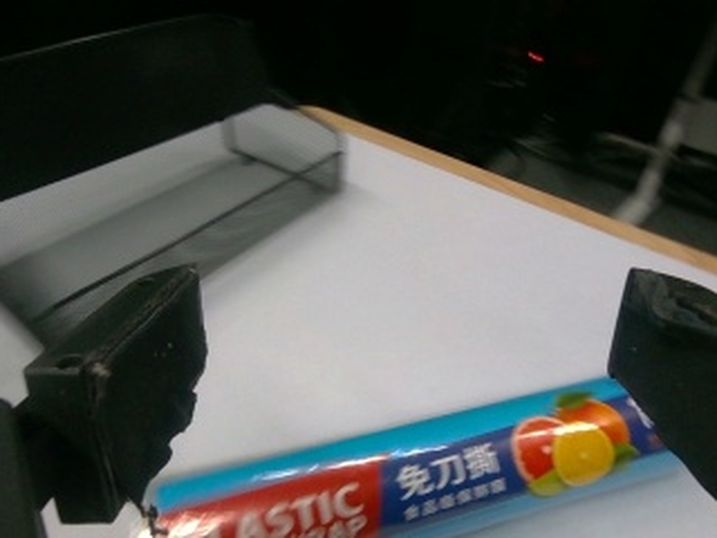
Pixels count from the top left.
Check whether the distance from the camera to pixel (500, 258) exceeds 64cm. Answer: nope
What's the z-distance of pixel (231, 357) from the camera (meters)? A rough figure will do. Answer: 0.35m, roughly.
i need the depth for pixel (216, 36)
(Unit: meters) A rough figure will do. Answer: Close to 0.49m.
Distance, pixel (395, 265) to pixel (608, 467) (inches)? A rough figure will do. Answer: That's roughly 9in.
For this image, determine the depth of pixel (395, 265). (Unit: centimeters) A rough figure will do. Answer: It's 44cm away.
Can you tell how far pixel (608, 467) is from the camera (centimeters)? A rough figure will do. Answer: Pixel (608, 467) sits about 25cm away.
